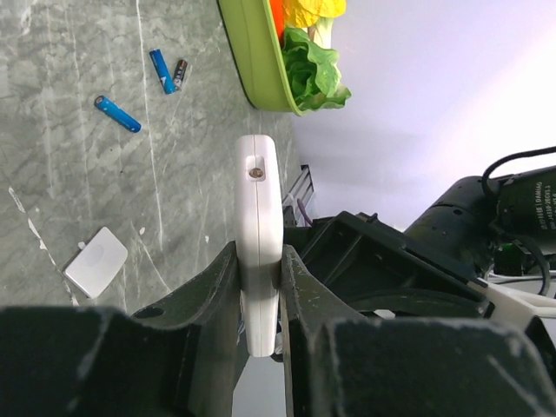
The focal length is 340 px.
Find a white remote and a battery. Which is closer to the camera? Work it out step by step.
White remote: at (259, 221), depth ≈ 11.7 cm
Battery: at (102, 103), depth ≈ 27.2 cm
Depths: 11.7 < 27.2
Closer to the camera: white remote
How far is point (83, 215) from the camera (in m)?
0.258
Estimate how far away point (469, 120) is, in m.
0.686
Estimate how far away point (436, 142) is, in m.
0.721
